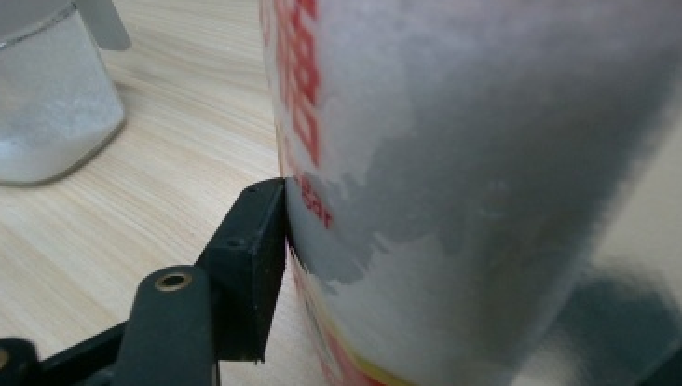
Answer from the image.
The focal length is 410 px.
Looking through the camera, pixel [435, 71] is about 4.6 cm away.
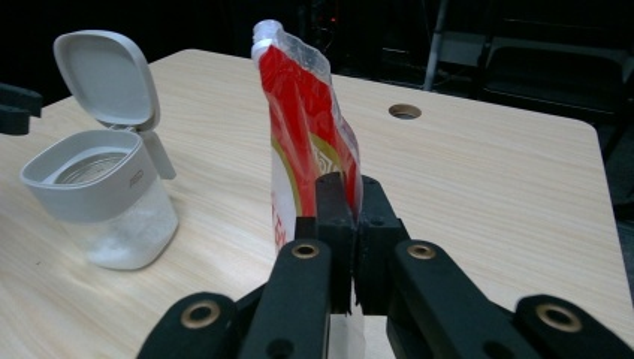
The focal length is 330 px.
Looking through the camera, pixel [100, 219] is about 24.5 cm away.
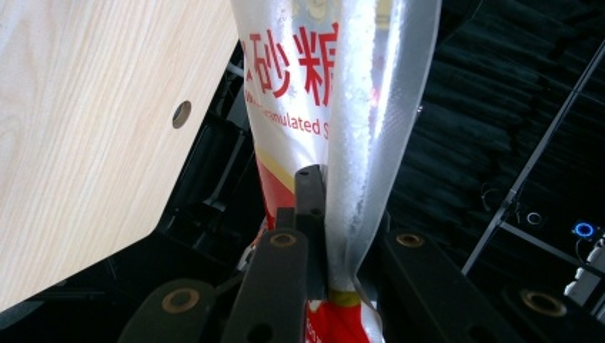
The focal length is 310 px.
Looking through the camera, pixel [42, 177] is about 29.8 cm away.
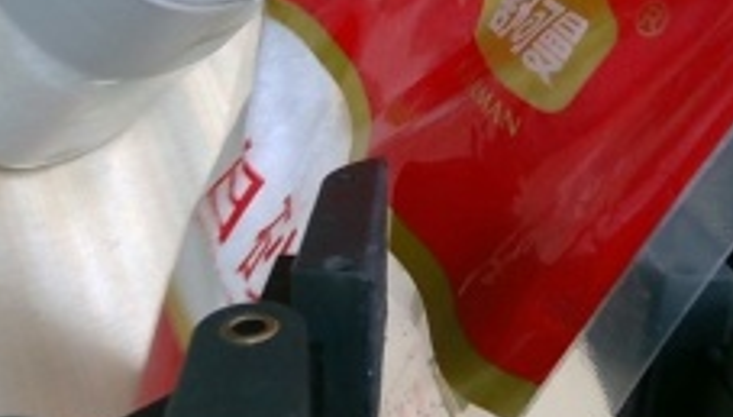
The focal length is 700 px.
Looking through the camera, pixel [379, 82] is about 12.3 cm away.
